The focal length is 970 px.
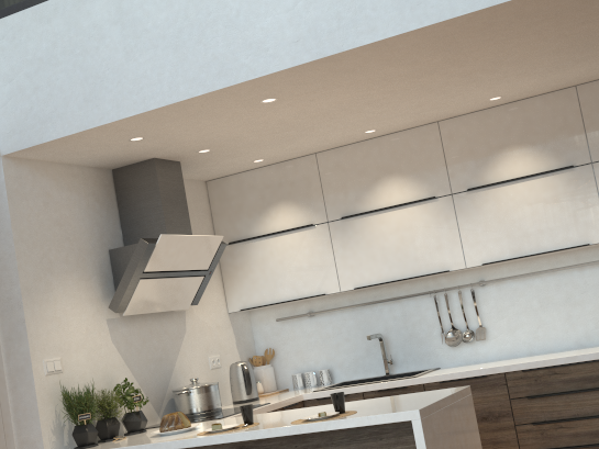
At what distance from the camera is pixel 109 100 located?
186 inches

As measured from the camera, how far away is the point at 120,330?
5.61 metres

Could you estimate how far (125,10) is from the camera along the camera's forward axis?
15.4 feet

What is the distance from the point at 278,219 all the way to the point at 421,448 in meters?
2.86

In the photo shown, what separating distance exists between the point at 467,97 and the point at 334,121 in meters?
0.77

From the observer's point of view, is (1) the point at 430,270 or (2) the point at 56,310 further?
(1) the point at 430,270

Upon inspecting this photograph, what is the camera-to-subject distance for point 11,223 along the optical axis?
16.3 ft

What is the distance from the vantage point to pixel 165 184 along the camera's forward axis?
19.0 feet

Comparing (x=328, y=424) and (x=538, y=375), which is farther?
(x=538, y=375)

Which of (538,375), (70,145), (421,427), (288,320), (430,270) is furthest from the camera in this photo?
(288,320)

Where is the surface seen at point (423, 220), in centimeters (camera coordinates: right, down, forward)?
(79, -3, 620)

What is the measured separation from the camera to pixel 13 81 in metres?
4.97

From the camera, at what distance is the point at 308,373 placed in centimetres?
676

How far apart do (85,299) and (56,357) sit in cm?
43

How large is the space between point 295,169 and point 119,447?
2549 mm

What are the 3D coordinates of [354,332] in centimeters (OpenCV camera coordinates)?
(38, 74, 673)

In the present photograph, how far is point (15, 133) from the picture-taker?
16.3ft

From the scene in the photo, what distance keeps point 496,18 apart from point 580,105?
6.24ft

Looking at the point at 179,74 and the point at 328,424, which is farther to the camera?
the point at 179,74

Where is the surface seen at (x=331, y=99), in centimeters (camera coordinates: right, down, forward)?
(16, -65, 506)

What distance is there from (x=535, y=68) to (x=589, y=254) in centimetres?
145

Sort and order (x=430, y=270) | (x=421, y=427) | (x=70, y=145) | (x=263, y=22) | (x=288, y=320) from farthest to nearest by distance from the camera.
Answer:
(x=288, y=320) > (x=430, y=270) > (x=70, y=145) > (x=263, y=22) > (x=421, y=427)

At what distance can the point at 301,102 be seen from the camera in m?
5.01
